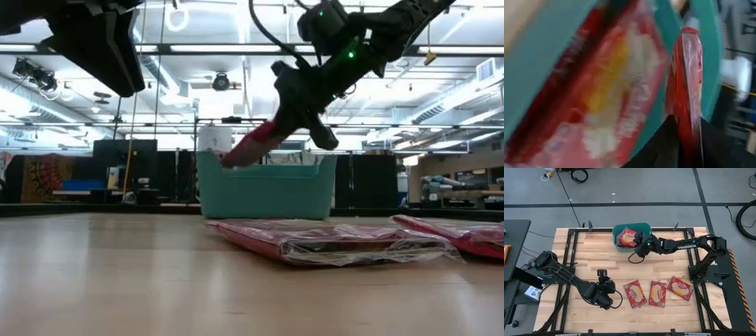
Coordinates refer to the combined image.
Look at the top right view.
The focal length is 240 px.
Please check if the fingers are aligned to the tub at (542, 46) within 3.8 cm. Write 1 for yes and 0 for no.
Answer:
0
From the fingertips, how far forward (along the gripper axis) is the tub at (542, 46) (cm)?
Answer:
5.5 cm
